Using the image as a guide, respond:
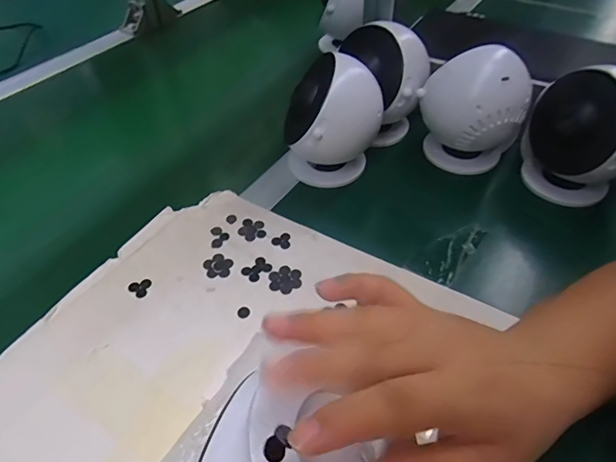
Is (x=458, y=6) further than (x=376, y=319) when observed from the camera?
Yes

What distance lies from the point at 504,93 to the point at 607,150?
0.117 meters

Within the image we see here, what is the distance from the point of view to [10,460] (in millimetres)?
303

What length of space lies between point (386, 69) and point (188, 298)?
1.009 feet

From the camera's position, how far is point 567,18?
0.840m

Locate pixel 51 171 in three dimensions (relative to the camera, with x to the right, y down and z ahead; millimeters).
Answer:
(-589, -136, 1058)

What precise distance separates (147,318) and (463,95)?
355 mm

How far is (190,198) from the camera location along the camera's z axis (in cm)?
109.2

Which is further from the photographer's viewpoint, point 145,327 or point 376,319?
point 145,327

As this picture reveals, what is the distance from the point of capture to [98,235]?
1.098 metres

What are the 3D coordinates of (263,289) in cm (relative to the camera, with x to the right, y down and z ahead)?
(-3.9, 5.1, 39.8)

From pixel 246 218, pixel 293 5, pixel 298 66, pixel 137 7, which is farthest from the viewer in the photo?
pixel 298 66

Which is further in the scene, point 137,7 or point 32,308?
point 32,308

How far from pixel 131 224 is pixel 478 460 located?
1052 millimetres

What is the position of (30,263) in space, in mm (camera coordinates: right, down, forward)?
(-644, 76, 1070)

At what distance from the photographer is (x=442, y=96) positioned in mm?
459

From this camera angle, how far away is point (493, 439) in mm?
179

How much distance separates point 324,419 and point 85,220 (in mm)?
1082

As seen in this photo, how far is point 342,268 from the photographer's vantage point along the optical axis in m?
0.410

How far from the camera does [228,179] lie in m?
1.065

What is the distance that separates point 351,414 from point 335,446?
1.1 centimetres

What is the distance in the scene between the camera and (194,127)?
101.7cm

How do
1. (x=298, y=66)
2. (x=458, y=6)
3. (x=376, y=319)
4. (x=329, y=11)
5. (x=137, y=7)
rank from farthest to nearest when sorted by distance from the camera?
(x=298, y=66) → (x=458, y=6) → (x=137, y=7) → (x=329, y=11) → (x=376, y=319)
